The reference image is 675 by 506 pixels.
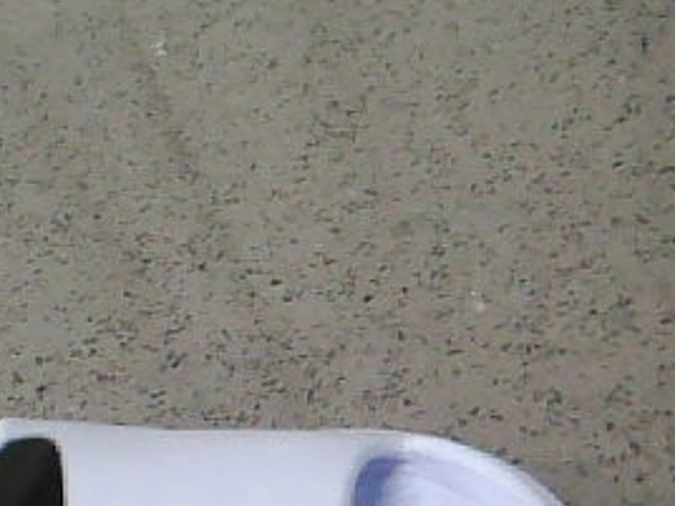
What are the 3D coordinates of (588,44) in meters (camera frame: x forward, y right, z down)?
(0.403, 0.083, -0.069)

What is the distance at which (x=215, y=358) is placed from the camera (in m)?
0.353

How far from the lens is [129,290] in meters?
0.386

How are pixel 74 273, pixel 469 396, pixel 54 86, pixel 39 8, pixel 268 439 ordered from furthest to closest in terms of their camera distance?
pixel 39 8
pixel 54 86
pixel 74 273
pixel 469 396
pixel 268 439

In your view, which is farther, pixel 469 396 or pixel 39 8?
pixel 39 8

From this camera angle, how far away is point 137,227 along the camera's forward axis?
408 mm

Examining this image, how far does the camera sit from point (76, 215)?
42.4cm

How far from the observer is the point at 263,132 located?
0.425 m

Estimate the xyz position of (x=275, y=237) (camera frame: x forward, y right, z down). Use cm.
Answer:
(38.3, -1.9, -0.5)

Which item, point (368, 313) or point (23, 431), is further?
point (368, 313)

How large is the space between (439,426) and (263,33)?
212mm

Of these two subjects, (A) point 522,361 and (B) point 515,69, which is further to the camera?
(B) point 515,69

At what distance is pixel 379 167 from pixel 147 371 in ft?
0.317

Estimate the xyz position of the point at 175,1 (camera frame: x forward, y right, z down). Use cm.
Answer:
(51.1, -6.8, -10.5)

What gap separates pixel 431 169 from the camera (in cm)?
38.1

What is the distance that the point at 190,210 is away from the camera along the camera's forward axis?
405 millimetres

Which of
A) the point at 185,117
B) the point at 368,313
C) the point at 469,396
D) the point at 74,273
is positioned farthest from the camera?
the point at 185,117

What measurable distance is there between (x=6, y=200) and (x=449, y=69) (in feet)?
0.539

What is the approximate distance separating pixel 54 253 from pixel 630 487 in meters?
0.213

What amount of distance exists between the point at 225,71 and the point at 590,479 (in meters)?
0.234

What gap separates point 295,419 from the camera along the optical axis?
32.8 centimetres

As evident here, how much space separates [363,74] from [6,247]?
0.136 metres

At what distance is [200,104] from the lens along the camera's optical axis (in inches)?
17.68
